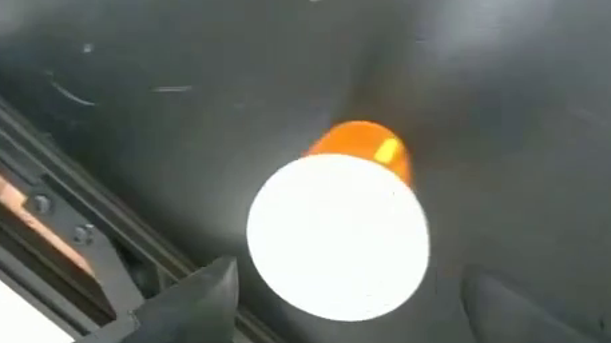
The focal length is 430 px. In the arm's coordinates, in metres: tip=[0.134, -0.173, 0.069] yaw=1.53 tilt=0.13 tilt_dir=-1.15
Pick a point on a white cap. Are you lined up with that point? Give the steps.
White cap: pixel (340, 235)
Where the gripper would land: (353, 257)
Error right in the picture ≈ -0.004 m
Error up in the picture ≈ 0.006 m
Picture right, in the arm's axes = (cos(yaw), sin(yaw)) = (cos(1.53), sin(1.53)) = (0.041, 0.999)
Picture up, in the arm's axes = (-sin(yaw), cos(yaw)) = (-0.999, 0.041)
Move = error right × picture right + error up × picture up = -0.004 × (0.041, 0.999) + 0.006 × (-0.999, 0.041) = (-0.006, -0.004) m
Goal = tip + move = (0.134, -0.173) + (-0.006, -0.004) = (0.128, -0.177) m
Length of the move = √((-0.006)² + (-0.004)²) = 0.007 m
Lined up (within 0.02 m)? 0.007 < 0.02, so yes
